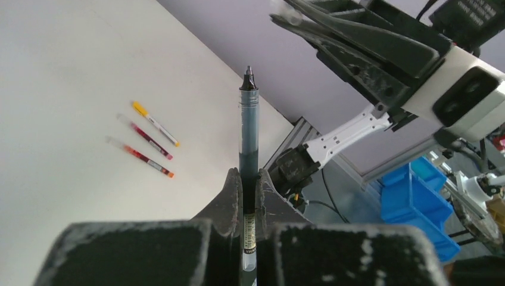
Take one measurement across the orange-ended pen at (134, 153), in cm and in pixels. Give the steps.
Physical span ≈ 15.2 cm
Endpoints: (106, 137), (173, 175)
Span in pixels = √((173 - 106)² + (175 - 137)²) = 77 px
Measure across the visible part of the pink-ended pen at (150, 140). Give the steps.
Physical span ≈ 15.0 cm
Endpoints: (118, 114), (172, 158)
Span in pixels = √((172 - 118)² + (158 - 114)²) = 70 px
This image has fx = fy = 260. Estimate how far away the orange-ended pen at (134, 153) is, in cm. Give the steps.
Depth = focal length · physical span / span in pixels = 260 · 15.2 / 77 = 51.3 cm
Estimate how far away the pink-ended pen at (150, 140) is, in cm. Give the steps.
Depth = focal length · physical span / span in pixels = 260 · 15.0 / 70 = 55.7 cm
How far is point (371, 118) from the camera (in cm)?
52.9
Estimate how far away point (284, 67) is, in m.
0.81
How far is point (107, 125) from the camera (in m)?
0.53
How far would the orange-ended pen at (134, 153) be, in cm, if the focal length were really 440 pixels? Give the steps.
Depth = focal length · physical span / span in pixels = 440 · 15.2 / 77 = 86.9 cm
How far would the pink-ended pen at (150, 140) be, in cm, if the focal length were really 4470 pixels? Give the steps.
Depth = focal length · physical span / span in pixels = 4470 · 15.0 / 70 = 957.9 cm
